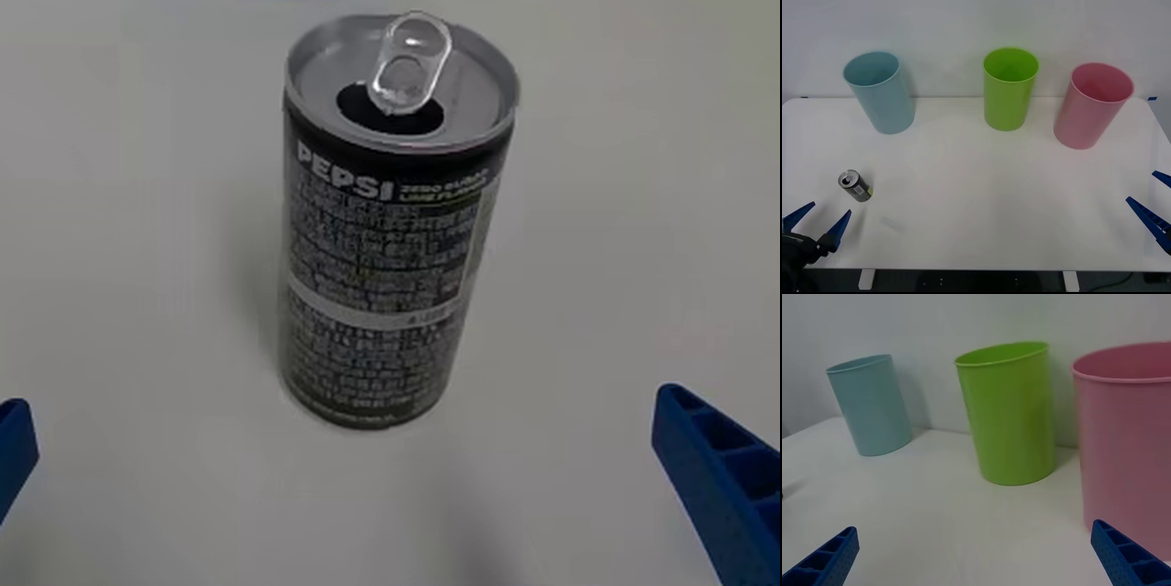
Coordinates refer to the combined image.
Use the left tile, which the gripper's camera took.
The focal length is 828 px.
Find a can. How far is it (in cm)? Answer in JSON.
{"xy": [394, 219], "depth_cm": 17.4}
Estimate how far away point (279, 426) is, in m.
0.215
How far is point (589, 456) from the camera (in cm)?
21.4
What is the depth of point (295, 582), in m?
0.184
